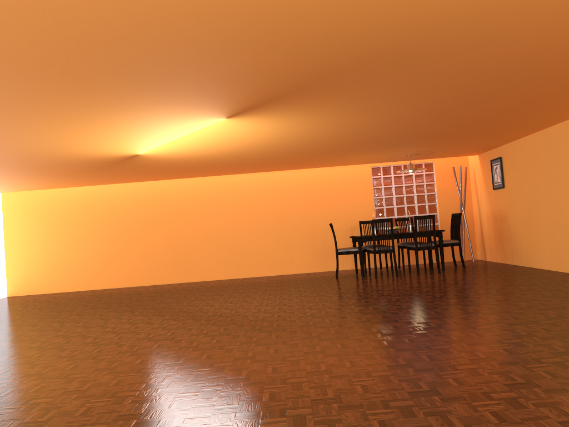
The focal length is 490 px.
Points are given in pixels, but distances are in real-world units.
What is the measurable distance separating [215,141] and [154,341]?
7.27 feet

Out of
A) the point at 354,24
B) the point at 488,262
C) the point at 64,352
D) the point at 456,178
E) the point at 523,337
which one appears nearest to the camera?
the point at 354,24

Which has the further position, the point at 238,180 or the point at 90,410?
the point at 238,180

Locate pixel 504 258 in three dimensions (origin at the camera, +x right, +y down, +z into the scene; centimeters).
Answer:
(327, 67, 731)

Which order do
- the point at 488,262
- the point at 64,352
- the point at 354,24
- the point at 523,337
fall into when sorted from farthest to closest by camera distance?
the point at 488,262 → the point at 64,352 → the point at 523,337 → the point at 354,24

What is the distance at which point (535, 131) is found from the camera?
6.06m

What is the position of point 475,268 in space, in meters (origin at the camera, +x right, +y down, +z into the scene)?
(2.68, 0.78, 6.91)

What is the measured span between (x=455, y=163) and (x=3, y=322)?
23.0ft

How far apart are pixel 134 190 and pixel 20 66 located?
5.92 m

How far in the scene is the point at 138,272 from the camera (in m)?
8.35

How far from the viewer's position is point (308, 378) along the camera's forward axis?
2.45 meters

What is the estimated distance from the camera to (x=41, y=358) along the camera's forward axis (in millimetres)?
3387

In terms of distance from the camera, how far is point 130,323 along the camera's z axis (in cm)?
457

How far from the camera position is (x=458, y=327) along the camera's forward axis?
3.33 m

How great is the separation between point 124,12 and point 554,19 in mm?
2121

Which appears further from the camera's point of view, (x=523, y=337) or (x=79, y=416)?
(x=523, y=337)

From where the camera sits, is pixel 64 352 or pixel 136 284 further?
pixel 136 284

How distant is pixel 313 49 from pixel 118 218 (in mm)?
6503

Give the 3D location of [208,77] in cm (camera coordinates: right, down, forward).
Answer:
(-46, -83, 301)

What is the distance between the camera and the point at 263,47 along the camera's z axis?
260cm

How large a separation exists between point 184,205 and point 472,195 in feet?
16.0

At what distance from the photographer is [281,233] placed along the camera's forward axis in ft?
27.5

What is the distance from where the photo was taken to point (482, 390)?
2089 millimetres
